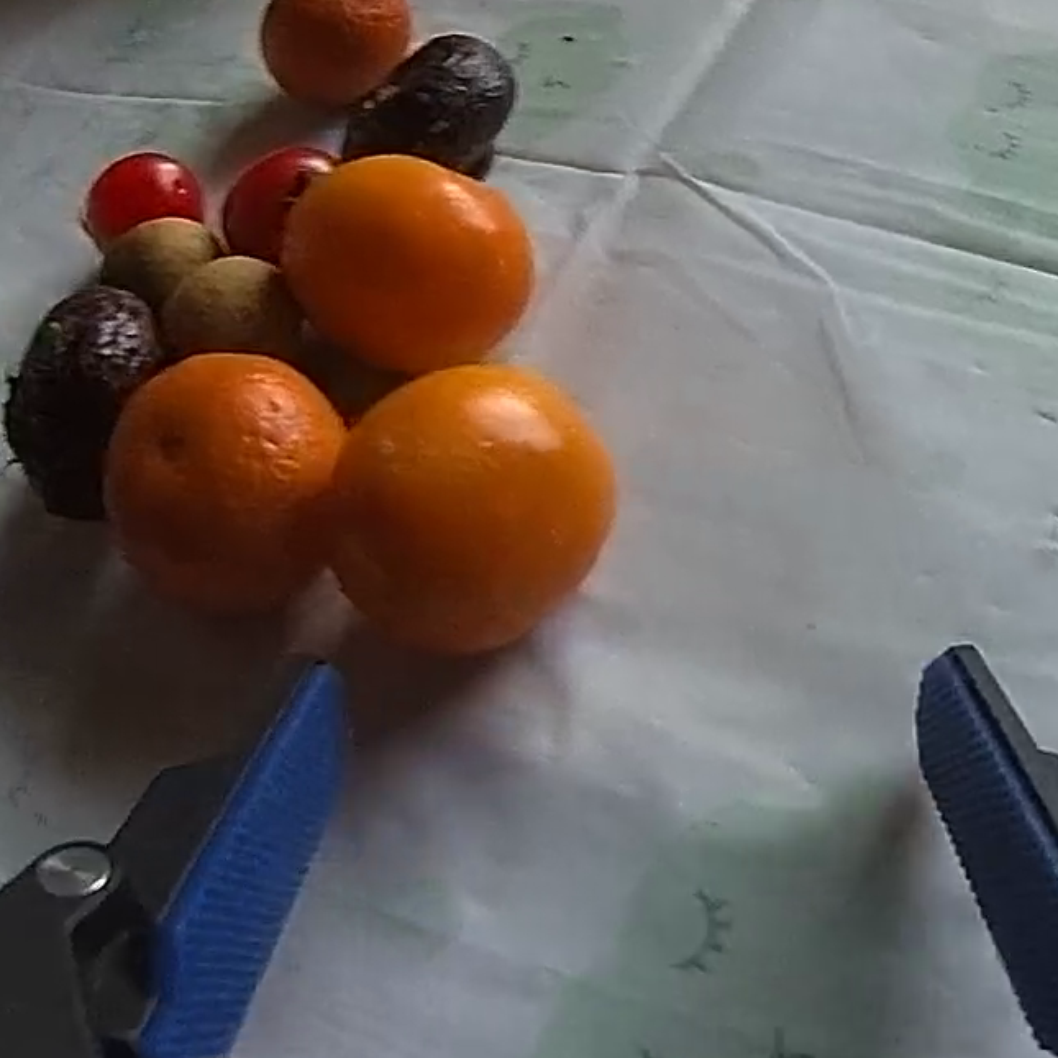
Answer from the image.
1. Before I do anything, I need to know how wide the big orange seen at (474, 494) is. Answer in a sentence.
It measures about 1.4 inches.
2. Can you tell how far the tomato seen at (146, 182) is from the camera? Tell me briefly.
7.6 inches from the camera.
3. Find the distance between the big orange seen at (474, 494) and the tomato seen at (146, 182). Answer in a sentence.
I'd say 4.9 inches.
